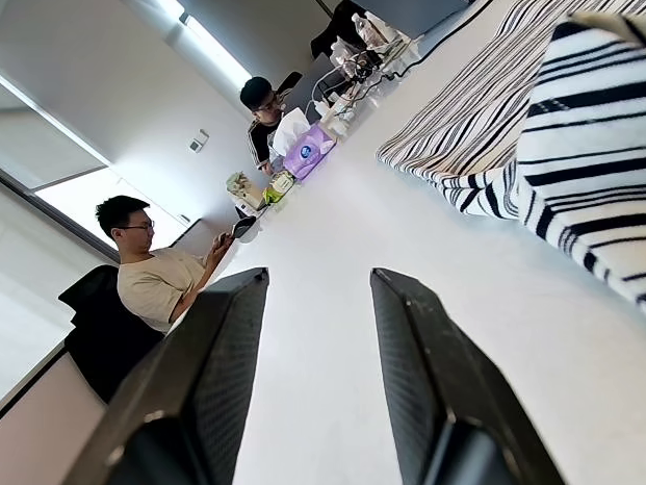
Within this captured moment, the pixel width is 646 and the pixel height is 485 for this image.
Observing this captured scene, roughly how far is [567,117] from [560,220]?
0.084 ft

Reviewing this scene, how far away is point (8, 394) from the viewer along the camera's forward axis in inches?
39.96

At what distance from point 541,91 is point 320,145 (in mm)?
685

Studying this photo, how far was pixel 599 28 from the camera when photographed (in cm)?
6.8

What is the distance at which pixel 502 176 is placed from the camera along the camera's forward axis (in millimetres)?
119

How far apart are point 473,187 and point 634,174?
69mm

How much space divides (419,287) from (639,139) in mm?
57

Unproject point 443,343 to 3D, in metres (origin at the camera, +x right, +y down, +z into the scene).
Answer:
(0.024, 0.020, 0.060)

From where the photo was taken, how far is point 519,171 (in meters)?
0.095

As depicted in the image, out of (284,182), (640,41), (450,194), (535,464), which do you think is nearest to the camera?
(535,464)

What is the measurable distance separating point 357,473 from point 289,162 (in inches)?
28.07

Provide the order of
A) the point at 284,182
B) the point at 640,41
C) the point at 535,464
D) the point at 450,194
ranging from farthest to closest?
the point at 284,182, the point at 450,194, the point at 640,41, the point at 535,464

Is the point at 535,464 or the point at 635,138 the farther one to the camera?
the point at 635,138

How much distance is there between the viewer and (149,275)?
1334 mm

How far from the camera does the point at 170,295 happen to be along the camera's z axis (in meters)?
1.337

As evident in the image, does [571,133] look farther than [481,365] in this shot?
Yes

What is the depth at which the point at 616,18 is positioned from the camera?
0.069 meters

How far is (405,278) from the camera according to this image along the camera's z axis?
0.290ft

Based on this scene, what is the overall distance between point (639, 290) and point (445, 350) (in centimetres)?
4.5

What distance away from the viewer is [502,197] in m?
0.119

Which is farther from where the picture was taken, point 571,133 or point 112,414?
point 571,133

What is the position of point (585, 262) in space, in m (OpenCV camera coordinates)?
(0.067, 0.005, 0.079)

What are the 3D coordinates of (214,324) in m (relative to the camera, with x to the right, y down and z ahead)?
(-0.022, 0.017, 0.065)
